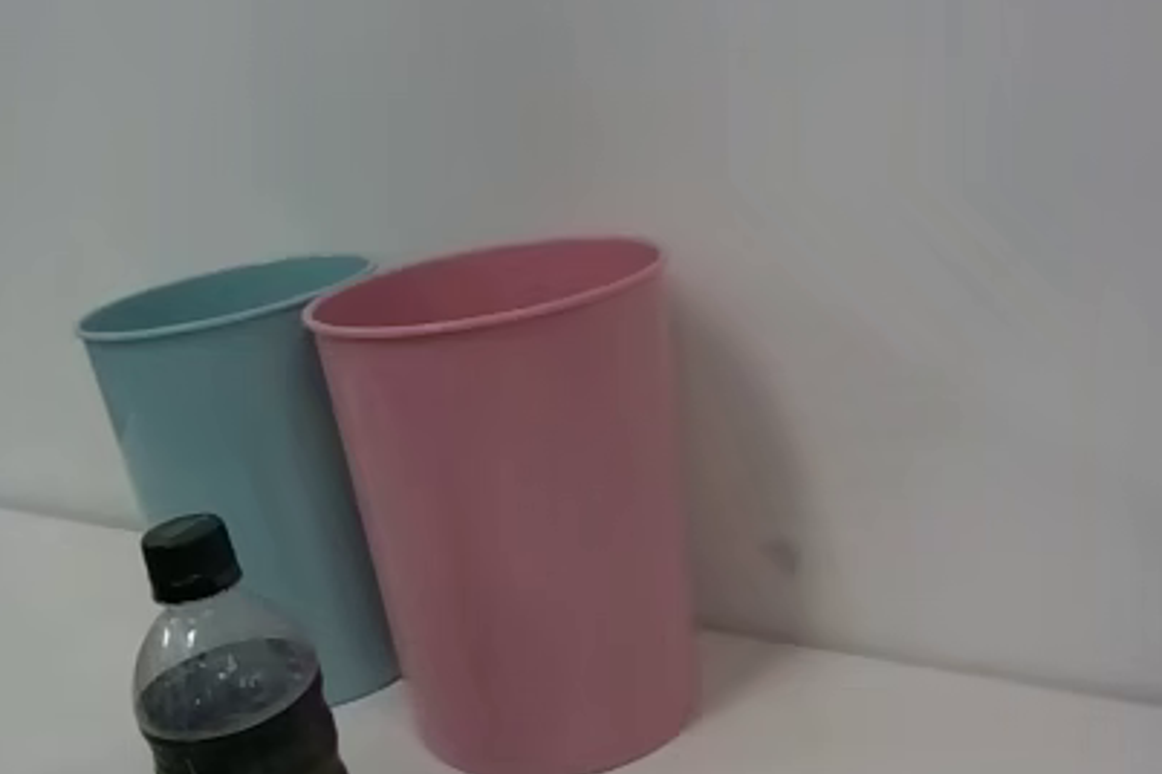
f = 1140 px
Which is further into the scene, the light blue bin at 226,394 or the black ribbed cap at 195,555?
The light blue bin is the farther one.

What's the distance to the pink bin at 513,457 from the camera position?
About 46.3 cm from the camera.

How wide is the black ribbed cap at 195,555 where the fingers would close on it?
About 2.8 cm across.

